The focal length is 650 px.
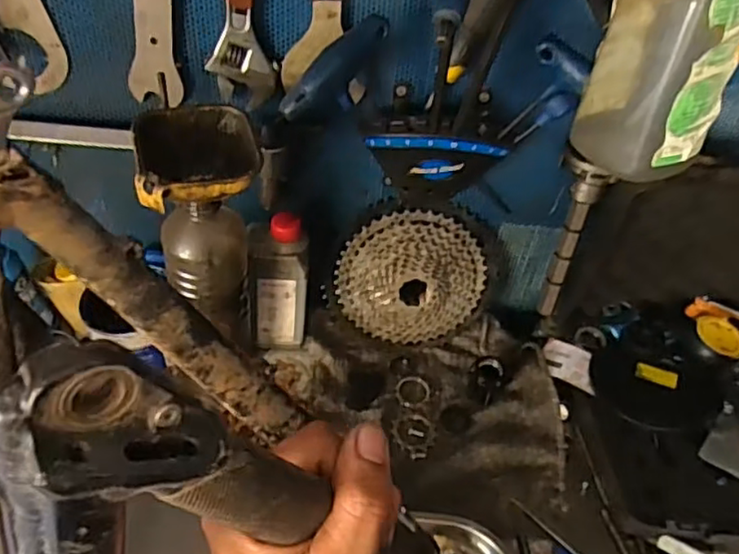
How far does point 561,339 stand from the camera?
769 millimetres

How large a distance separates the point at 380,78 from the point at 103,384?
494 millimetres

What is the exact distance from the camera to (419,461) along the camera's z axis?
66.9 cm

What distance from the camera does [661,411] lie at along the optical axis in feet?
2.218

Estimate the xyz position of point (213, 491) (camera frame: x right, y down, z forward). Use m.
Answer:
(-0.045, 0.062, 0.186)

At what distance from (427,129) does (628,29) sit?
246 millimetres

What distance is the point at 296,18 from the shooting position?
55.4 cm

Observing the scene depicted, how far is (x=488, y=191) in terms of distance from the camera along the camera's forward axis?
26.93 inches

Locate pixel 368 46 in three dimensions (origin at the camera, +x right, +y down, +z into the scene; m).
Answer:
(-0.001, -0.180, 0.509)

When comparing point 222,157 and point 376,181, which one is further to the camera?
point 376,181

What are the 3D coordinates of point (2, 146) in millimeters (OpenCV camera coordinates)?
(-145, -52, 254)

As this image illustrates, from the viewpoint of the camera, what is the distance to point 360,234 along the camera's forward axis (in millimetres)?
702

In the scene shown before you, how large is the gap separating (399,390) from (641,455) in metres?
0.255

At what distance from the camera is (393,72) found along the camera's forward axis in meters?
0.596

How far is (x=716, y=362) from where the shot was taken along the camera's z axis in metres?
0.696

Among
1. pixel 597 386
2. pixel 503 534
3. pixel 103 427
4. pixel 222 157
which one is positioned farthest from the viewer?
pixel 597 386

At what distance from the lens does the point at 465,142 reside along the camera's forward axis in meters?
0.583

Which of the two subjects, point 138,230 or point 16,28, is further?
point 138,230

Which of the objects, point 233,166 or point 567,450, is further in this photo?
point 567,450

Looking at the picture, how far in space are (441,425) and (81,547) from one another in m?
0.564

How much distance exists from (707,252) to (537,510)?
1.086 feet

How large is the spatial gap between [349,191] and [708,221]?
14.29 inches

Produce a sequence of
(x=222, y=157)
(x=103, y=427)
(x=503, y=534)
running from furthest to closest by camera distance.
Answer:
(x=503, y=534) > (x=222, y=157) > (x=103, y=427)
